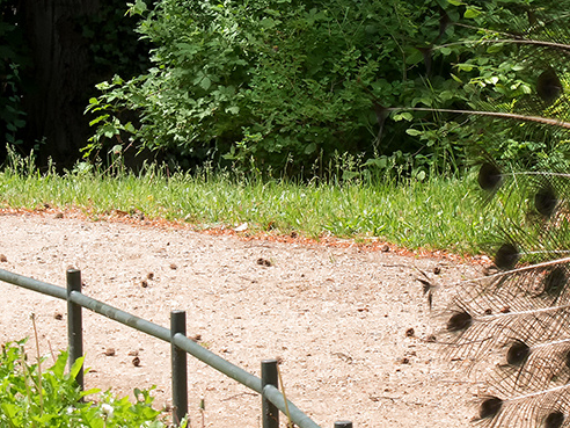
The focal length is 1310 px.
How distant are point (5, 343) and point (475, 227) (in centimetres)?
375

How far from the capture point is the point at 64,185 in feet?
37.5

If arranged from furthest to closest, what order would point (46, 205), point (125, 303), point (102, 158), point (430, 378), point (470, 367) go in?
point (102, 158) → point (46, 205) → point (125, 303) → point (430, 378) → point (470, 367)

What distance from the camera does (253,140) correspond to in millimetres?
11816

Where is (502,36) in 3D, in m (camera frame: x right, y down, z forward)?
(0.83, -0.68, 4.97)

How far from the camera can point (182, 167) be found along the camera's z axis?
13.3m

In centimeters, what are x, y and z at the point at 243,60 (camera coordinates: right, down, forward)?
(-37, -139, 1203)

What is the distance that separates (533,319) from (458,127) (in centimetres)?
91

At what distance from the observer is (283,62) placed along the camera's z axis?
11714mm

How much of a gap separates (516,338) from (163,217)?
5751mm

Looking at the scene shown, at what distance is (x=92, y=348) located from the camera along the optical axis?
7269mm

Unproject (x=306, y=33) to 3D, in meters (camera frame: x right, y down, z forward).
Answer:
(0.19, -1.62, 11.78)

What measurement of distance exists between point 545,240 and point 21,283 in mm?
2382

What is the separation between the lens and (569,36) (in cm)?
510

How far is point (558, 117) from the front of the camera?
5.12 meters

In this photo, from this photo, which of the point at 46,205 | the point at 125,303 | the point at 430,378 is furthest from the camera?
the point at 46,205

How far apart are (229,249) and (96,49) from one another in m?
6.79

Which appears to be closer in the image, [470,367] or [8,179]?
[470,367]

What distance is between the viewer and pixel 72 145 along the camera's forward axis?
15830mm

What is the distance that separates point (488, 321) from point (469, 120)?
2.96ft

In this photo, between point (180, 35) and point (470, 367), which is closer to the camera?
point (470, 367)

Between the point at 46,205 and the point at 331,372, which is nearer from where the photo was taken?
the point at 331,372

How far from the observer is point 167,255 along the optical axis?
9.07m
